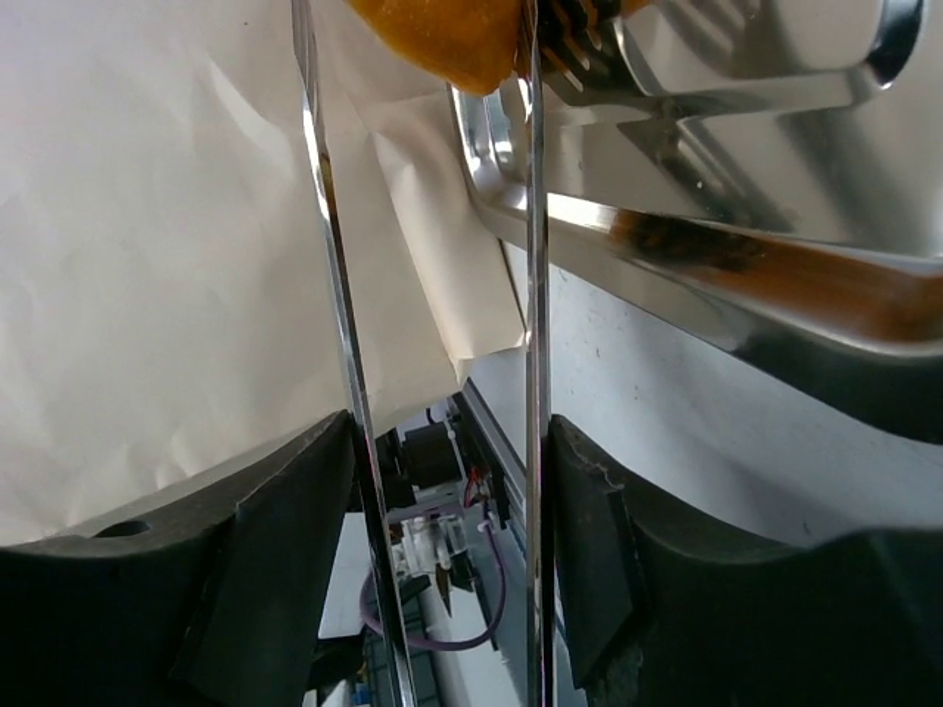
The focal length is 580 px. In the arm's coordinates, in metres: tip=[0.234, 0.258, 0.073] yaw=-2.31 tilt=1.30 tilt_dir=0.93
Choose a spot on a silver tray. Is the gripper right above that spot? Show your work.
Silver tray: pixel (744, 184)
Going straight down, the gripper lands at: (664, 373)
Gap right in the image ≈ -0.001 m
Gap up in the image ≈ 0.064 m
Image right, in the arm's axes = (cos(yaw), sin(yaw)) = (cos(-2.31), sin(-2.31)) = (-0.674, -0.739)
Image up, in the arm's axes = (-sin(yaw), cos(yaw)) = (0.739, -0.674)
Move = gap right × image right + gap up × image up = -0.001 × (-0.674, -0.739) + 0.064 × (0.739, -0.674) = (0.048, -0.042) m
Goal = tip + move = (0.234, 0.258) + (0.048, -0.042) = (0.282, 0.216) m
Distance to move = √(0.048² + (-0.042)²) = 0.064 m
Lined up (within 0.02 m)? 0.064 ≥ 0.02, so no
